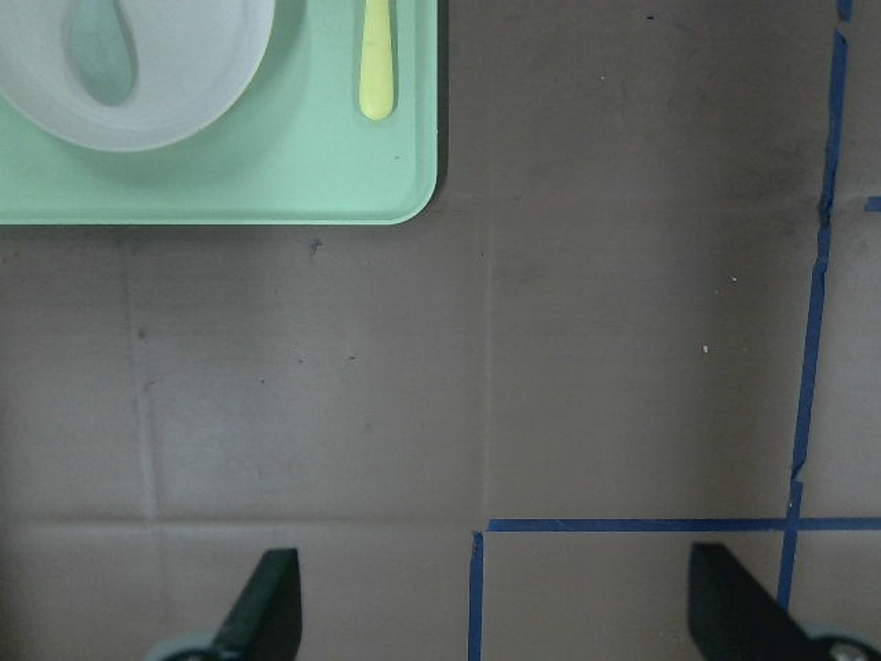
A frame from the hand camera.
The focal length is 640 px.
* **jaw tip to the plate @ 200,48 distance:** 38.9 cm
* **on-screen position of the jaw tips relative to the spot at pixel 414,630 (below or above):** above
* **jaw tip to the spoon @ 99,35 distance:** 42.4 cm
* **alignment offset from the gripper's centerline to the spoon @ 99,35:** left: 23.6 cm / up: 22.3 cm
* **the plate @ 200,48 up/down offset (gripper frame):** up: 21.4 cm
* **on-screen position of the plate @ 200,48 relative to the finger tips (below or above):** above
